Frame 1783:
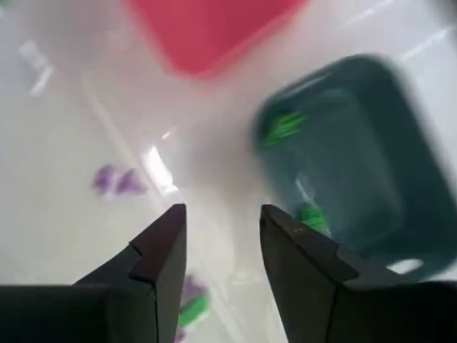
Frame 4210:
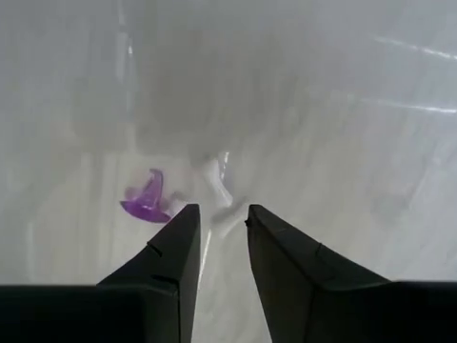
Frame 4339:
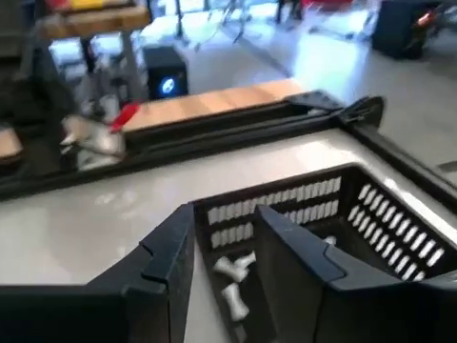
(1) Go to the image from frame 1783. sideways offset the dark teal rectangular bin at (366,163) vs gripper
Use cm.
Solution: 12.3cm to the right
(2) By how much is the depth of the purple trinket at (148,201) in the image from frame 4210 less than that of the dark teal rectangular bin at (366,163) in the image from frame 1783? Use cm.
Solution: 10.1cm
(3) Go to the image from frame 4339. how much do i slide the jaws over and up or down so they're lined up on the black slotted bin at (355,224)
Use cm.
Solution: 12.1cm to the right and 8.1cm down
